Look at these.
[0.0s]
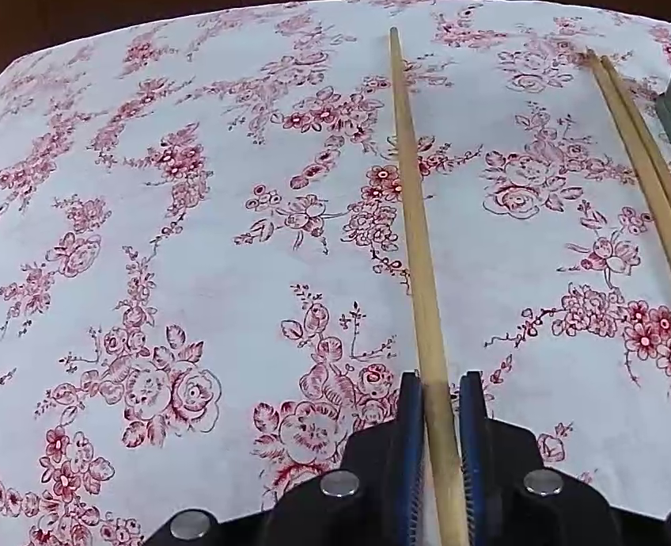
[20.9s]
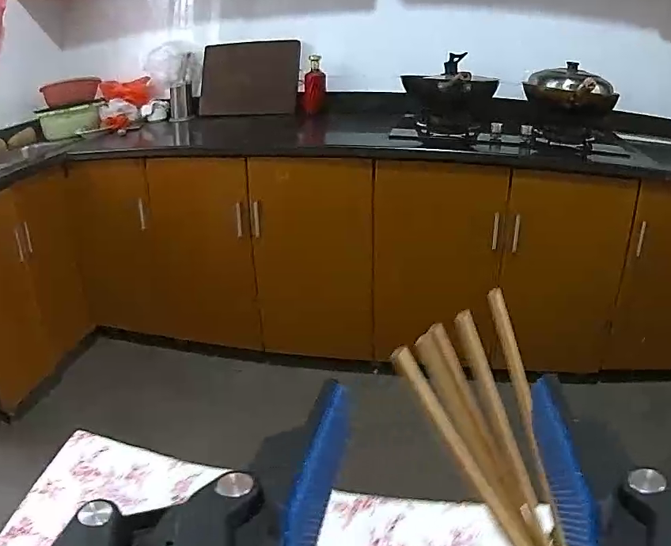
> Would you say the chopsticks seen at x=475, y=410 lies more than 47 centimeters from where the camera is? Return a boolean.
False
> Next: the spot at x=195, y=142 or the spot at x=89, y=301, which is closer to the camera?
The spot at x=195, y=142.
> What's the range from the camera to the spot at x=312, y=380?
162.7 centimeters.
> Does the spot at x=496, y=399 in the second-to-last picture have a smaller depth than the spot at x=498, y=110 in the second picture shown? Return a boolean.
True
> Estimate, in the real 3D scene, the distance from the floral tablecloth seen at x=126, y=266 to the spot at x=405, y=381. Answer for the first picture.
11.6 centimeters.
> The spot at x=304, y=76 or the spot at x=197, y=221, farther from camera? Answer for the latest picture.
The spot at x=304, y=76.
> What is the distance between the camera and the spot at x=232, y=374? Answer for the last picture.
167.1 centimeters.
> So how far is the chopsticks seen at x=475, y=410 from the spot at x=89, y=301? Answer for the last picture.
190.6 centimeters.
